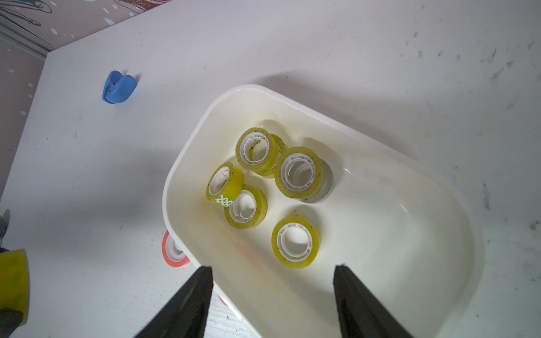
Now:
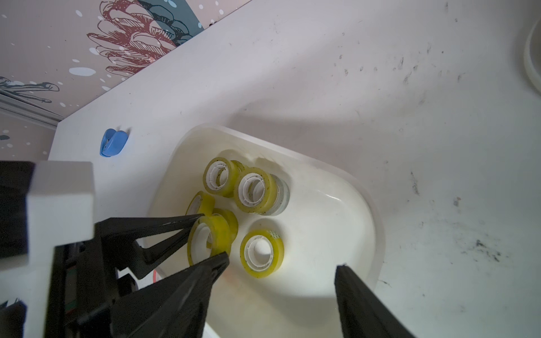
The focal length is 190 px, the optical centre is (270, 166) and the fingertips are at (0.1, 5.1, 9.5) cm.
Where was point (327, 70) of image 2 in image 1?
[395, 47]
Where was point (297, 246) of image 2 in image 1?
[336, 241]
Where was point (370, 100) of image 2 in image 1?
[446, 93]
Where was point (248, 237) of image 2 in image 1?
[283, 223]
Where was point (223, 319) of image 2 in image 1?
[249, 302]
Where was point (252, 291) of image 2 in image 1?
[279, 280]
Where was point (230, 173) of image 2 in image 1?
[271, 149]
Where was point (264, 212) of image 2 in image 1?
[306, 199]
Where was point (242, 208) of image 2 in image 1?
[284, 192]
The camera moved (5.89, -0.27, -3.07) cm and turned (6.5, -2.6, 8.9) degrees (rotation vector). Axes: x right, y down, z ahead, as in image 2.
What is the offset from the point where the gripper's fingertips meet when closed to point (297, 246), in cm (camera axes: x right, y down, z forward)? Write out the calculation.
In image 1: (336, 241)
Lens distortion: small
With the camera's turn undone = (336, 241) rotated by (-6.5, 2.6, -8.9) degrees = (363, 256)
Shift in x = 363 - 297 = 66 px
Pixels from centre = 363 - 270 = 93 px
Depth = (focal length · move right - pixels from centre · move ahead) / shift = (190 · 5.89 - 93 · (-3.07)) / 66 = (1119.1 - (-285.51)) / 66 = 1404.61 / 66 = 21.3 cm
Right of the camera ≈ 3.0 cm
Down from the camera ≈ 8.3 cm
From the fingertips = (right, down, depth) - fingertips = (3.0, 8.3, 21.3) - (0.1, 5.1, 9.5) = (2.9, 3.2, 11.8) cm
Would the fingertips close on that exact spot? no
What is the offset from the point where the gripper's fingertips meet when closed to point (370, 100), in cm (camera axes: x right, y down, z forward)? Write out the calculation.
In image 1: (446, 93)
Lens distortion: small
With the camera's turn undone = (446, 93) rotated by (-6.5, 2.6, -8.9) degrees = (442, 88)
Shift in x = 442 - 370 = 72 px
Pixels from centre = 442 - 270 = 172 px
Depth = (focal length · move right - pixels from centre · move ahead) / shift = (190 · 5.89 - 172 · (-3.07)) / 72 = (1119.1 - (-528.04)) / 72 = 1647.14 / 72 = 22.9 cm
Right of the camera ≈ 12.0 cm
Down from the camera ≈ -7.4 cm
From the fingertips = (right, down, depth) - fingertips = (12.0, -7.4, 22.9) - (0.1, 5.1, 9.5) = (11.9, -12.5, 13.4) cm
Would the fingertips close on that exact spot? no
